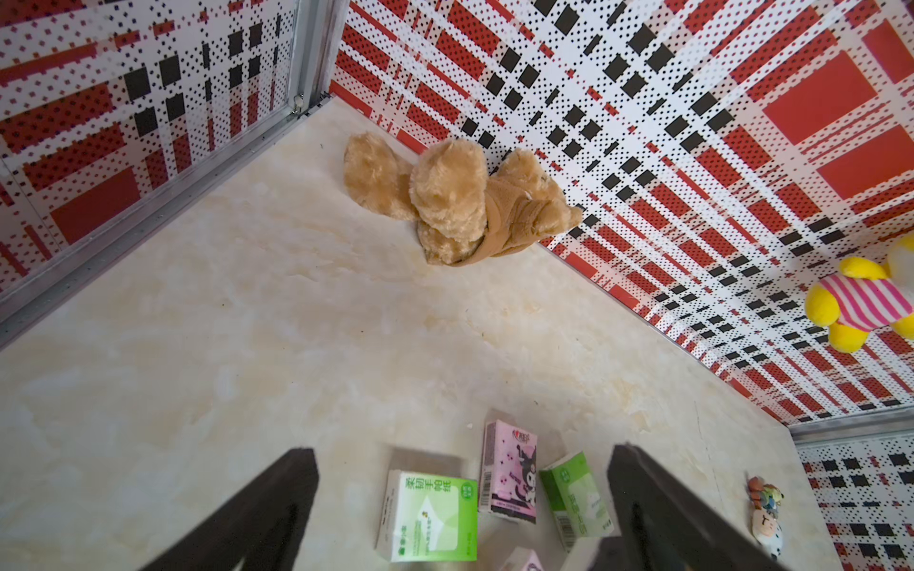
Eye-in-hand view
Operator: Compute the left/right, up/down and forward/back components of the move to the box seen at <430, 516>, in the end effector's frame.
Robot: In the end effector's frame, the offset from the fingertips to the box seen at <430, 516> is 23 mm to the left, 177 mm down and 82 mm forward.
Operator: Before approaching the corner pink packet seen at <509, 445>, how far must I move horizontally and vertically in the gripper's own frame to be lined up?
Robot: In the gripper's own frame, pointing the fingers straight at the corner pink packet seen at <509, 445> calls for a shift of 48 mm to the right and 186 mm down.
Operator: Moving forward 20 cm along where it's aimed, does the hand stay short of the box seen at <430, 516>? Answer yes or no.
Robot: no
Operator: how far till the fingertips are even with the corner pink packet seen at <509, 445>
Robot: The corner pink packet seen at <509, 445> is 149 mm ahead.
